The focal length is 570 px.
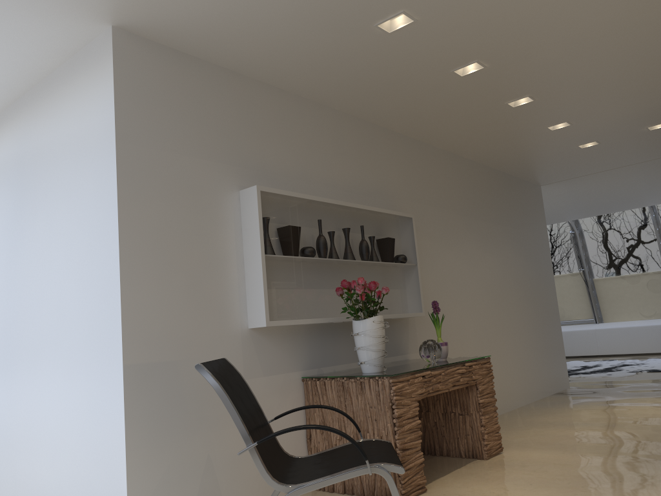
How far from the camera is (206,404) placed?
338cm

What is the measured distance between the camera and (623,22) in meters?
3.80

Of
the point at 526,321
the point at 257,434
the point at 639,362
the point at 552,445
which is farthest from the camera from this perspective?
the point at 639,362

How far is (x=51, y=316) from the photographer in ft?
11.8

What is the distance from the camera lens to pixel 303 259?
157 inches

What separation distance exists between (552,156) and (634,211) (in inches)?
252

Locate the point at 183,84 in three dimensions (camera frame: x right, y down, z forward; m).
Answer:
(-0.93, -1.04, 3.64)

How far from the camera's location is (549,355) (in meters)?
7.60

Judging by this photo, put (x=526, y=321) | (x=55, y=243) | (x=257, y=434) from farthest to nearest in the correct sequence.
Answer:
(x=526, y=321)
(x=55, y=243)
(x=257, y=434)

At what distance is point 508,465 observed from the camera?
4070mm

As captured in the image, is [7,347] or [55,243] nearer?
[55,243]

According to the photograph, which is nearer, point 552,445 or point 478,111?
point 552,445

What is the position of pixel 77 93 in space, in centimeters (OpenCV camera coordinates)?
(-156, -95, 354)

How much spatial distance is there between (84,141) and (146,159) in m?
0.44

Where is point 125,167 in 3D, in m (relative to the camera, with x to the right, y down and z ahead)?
(-1.16, -0.45, 3.23)

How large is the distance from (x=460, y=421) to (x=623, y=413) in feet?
7.55

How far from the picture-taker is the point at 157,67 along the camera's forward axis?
11.5ft

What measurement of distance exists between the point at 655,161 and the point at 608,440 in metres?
4.52

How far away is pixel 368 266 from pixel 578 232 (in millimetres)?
9807

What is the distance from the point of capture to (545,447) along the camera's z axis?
4545mm

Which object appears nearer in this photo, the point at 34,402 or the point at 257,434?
the point at 257,434

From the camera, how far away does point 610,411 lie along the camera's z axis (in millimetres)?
5860

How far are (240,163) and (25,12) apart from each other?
1.49 m
